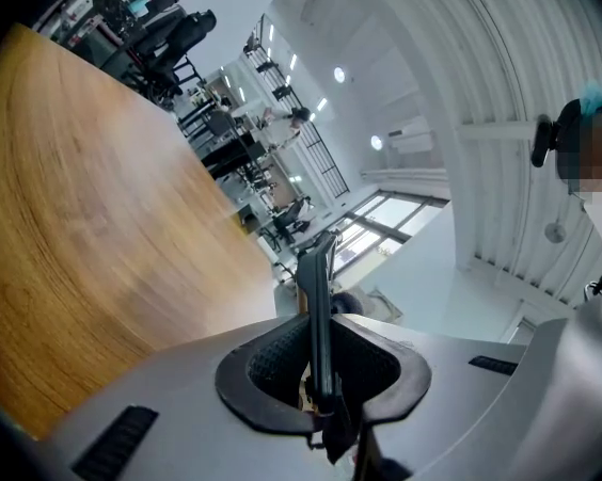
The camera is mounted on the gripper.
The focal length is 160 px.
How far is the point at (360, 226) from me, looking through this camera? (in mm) 4892
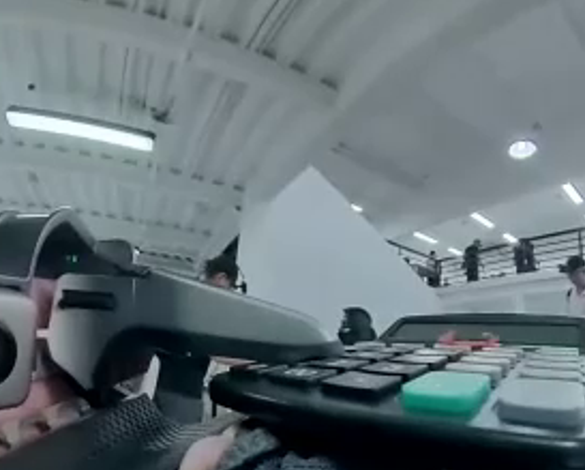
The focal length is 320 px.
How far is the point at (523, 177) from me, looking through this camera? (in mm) 5829
